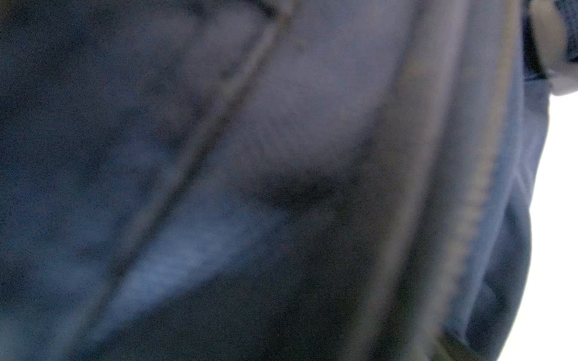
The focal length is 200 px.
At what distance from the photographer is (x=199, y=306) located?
7.7 cm

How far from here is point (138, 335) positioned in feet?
0.204

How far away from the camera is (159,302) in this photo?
0.257 ft

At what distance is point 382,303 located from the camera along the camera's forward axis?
0.086 meters

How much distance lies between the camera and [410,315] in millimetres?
70

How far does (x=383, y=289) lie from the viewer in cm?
8.6

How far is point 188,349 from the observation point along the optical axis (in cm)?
7.0

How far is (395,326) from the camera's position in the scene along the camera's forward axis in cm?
8.0
